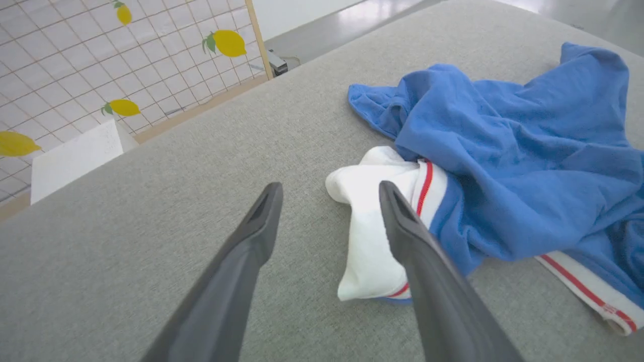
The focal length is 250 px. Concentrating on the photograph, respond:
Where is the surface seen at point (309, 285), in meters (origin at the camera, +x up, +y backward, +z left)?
(-0.078, -0.167, 0.008)

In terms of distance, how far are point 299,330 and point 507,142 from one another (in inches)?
8.14

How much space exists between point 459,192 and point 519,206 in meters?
0.04

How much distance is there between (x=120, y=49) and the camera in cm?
57.7

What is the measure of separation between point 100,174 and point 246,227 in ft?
0.90

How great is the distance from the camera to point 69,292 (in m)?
0.18

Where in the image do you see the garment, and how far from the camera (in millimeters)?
(503,151), 188 millimeters

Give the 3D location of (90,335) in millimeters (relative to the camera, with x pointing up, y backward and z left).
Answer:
(-114, -158, 159)

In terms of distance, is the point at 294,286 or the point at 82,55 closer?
the point at 294,286

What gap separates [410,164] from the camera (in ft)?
0.60

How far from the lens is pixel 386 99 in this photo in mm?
263

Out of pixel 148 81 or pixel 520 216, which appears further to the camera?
pixel 148 81

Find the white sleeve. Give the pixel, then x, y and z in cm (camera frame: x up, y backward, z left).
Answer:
[372, 251], at (-4.3, -13.1, -2.8)

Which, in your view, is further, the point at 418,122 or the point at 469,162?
the point at 418,122

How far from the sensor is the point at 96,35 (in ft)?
1.75

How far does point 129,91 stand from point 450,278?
837 mm

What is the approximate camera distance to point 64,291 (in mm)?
178

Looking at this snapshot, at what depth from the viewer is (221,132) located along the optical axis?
273 millimetres

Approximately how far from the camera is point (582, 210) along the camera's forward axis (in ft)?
0.51
